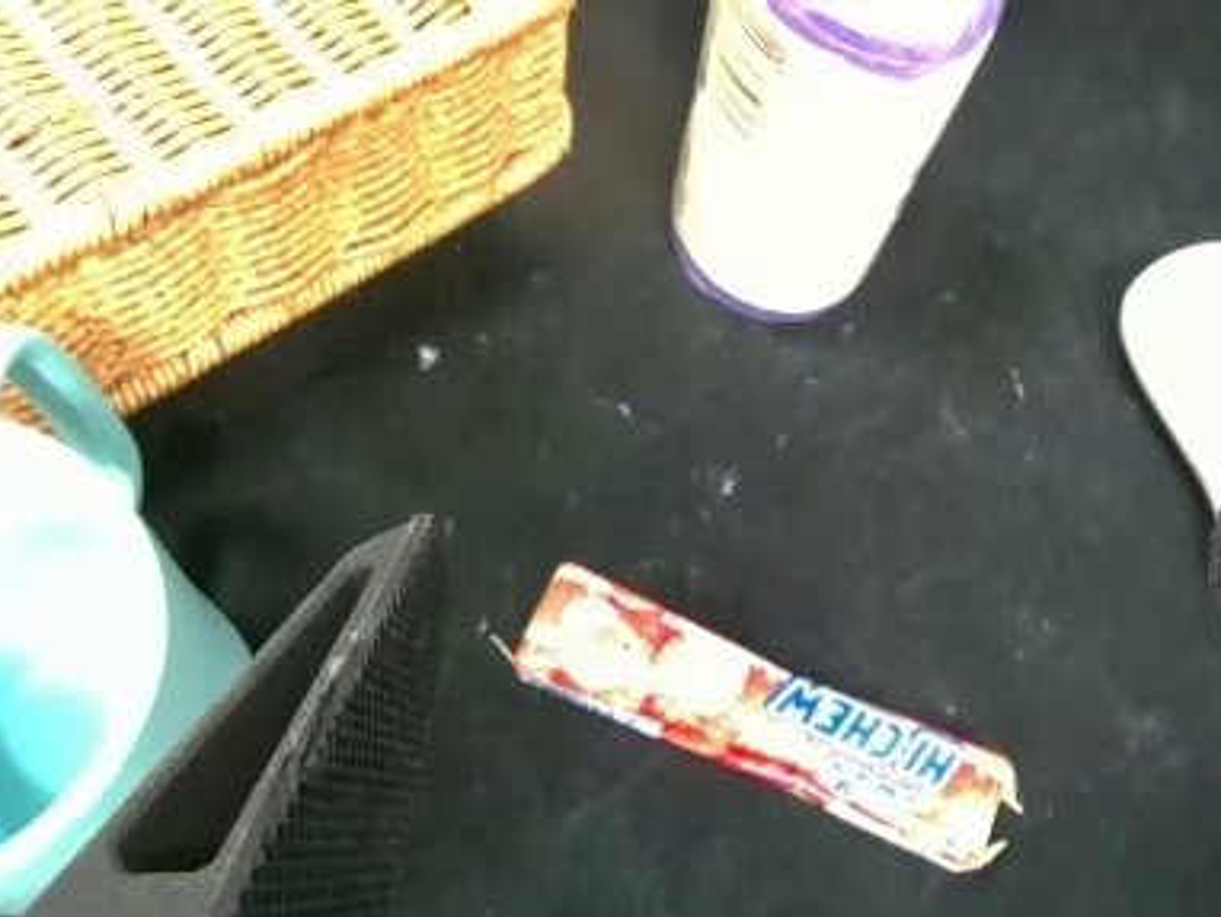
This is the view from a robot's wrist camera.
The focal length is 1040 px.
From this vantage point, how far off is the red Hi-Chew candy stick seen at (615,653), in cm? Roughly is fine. 25 centimetres
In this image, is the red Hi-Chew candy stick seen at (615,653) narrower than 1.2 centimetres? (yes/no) no
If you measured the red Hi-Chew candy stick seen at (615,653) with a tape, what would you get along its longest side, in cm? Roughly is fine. 12 centimetres
